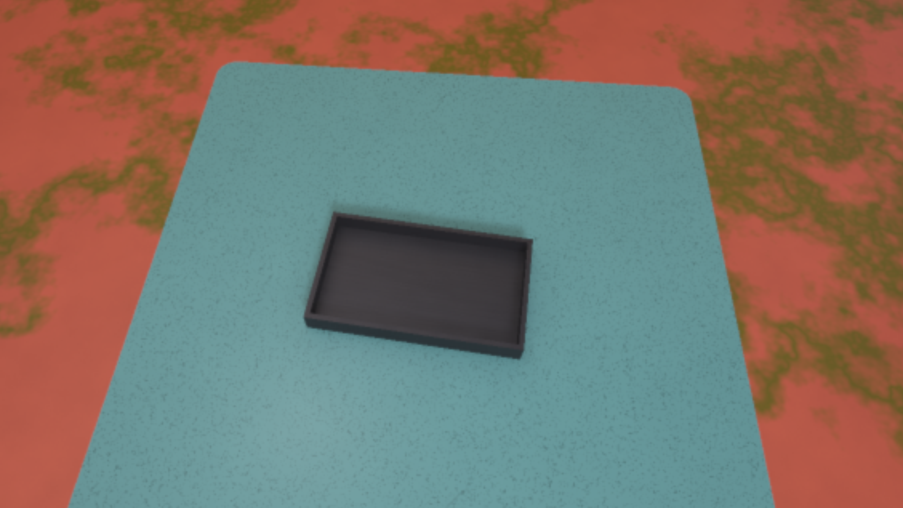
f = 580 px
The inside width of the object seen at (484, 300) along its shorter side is 6 centimetres.
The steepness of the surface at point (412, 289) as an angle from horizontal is 0°.
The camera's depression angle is 57°.
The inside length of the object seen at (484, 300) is 11 centimetres.
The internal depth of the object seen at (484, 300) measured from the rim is 1 centimetre.
